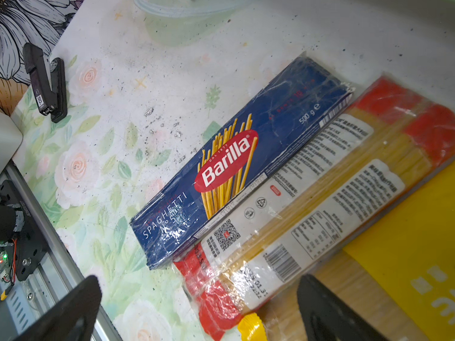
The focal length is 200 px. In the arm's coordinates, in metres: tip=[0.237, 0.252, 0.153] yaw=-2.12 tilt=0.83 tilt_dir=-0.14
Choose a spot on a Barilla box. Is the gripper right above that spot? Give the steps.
Barilla box: pixel (280, 120)
Where the gripper would land: (242, 258)
Offset right in the image: about 0.047 m
Offset up in the image: about 0.121 m
Image right, in the arm's axes = (cos(yaw), sin(yaw)) = (cos(-2.12), sin(-2.12)) = (-0.522, -0.853)
Image up, in the arm's axes = (-sin(yaw), cos(yaw)) = (0.853, -0.522)
Move = offset right * image right + offset up * image up = 0.047 * (-0.522, -0.853) + 0.121 * (0.853, -0.522) = (0.079, -0.103) m
Target = tip + move = (0.237, 0.252) + (0.079, -0.103) = (0.316, 0.149) m
Distance to move = sqrt(0.079^2 + (-0.103)^2) = 0.130 m
Lined up (within 0.02 m)? 0.130 >= 0.02, so no
